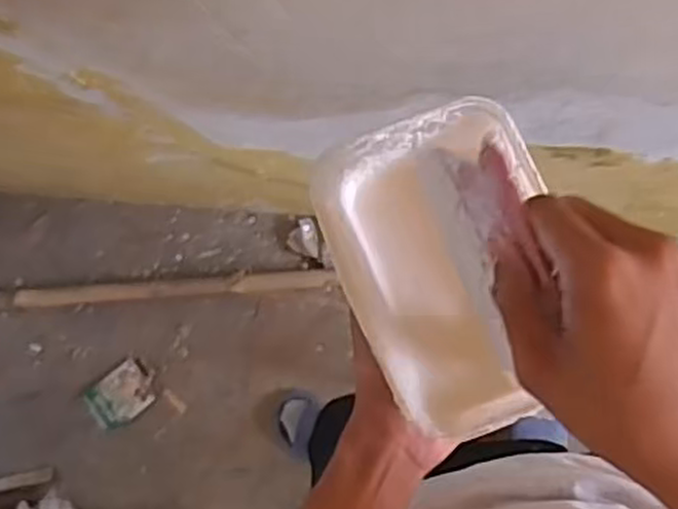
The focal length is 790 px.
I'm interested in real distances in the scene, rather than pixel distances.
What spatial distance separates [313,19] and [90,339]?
3.456 ft

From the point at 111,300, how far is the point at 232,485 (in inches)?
15.71

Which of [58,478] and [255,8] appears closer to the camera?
[255,8]

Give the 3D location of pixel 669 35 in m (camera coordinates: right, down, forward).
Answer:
(0.239, -0.159, 0.542)

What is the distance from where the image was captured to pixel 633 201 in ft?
3.29

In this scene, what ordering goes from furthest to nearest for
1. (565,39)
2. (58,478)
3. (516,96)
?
1. (58,478)
2. (516,96)
3. (565,39)

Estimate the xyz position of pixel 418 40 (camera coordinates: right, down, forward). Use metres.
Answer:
(0.064, -0.166, 0.606)

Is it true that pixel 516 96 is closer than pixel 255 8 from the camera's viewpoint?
No

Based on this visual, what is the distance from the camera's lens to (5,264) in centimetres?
162.0

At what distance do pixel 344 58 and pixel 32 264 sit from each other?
1134 millimetres

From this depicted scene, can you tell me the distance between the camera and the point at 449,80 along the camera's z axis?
2.212 feet

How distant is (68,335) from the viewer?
151.2 cm

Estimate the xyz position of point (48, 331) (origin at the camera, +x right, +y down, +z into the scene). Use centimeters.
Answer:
(-51.6, 13.9, 151.4)

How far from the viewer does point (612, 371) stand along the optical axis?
28.6cm

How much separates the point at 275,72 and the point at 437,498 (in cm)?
40.1

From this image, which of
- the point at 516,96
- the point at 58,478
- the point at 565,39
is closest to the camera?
the point at 565,39

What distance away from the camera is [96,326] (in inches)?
58.95

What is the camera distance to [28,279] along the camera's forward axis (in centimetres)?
160.2

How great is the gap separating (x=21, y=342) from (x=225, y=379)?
1.260 feet

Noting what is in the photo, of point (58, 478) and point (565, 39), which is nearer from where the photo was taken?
point (565, 39)

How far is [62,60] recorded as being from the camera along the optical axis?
2.520ft

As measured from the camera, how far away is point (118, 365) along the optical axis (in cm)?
149.8

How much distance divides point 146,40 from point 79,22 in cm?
5.2
